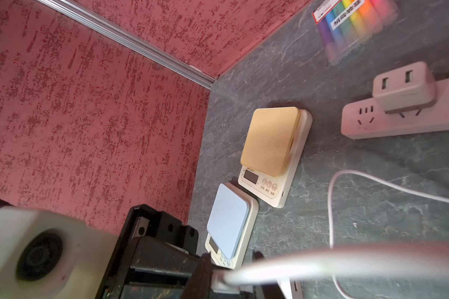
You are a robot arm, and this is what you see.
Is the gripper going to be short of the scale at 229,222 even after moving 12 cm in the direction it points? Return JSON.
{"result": true}
